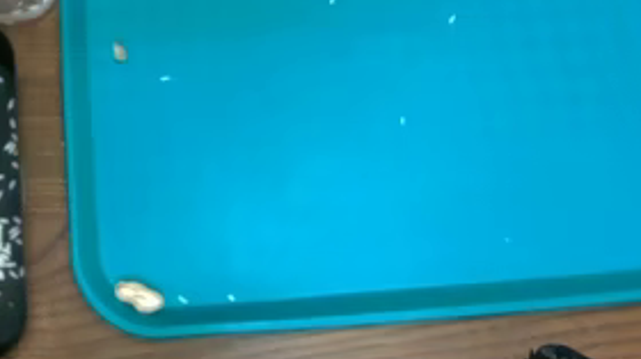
- distance from camera to pixel (181, 177) (metres): 0.42
- pixel (232, 344) depth value (metres): 0.41
- estimated depth of pixel (491, 190) (metres): 0.45
- range to pixel (381, 149) (metres): 0.44
- depth of pixel (429, 152) (metres): 0.45
